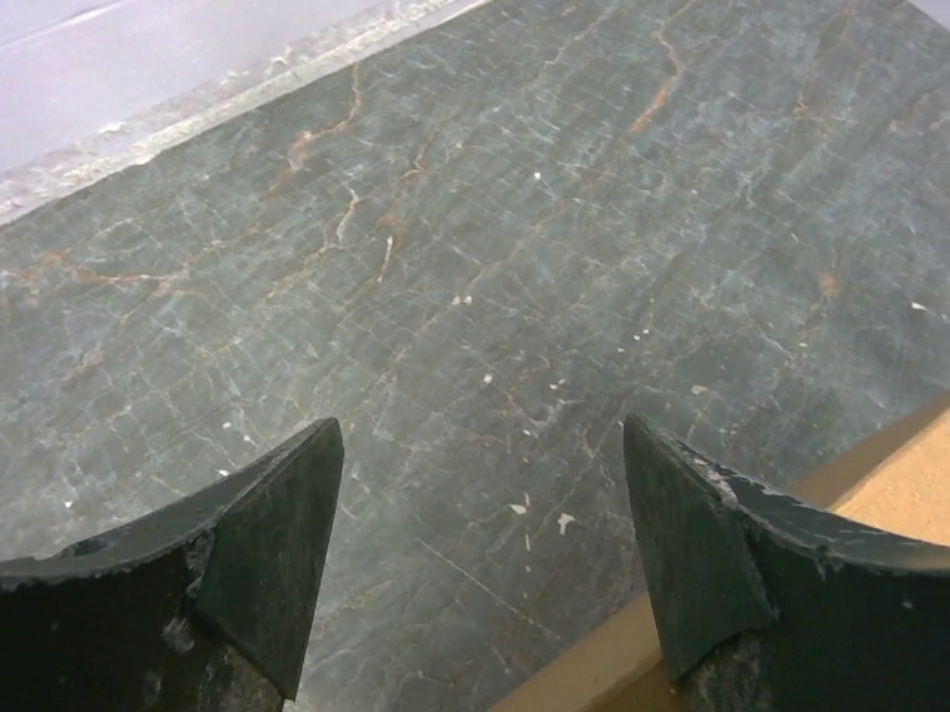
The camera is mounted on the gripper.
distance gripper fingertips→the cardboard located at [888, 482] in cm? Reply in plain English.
Measured at the fingertips, my distance to the cardboard located at [888, 482] is 10.6 cm.
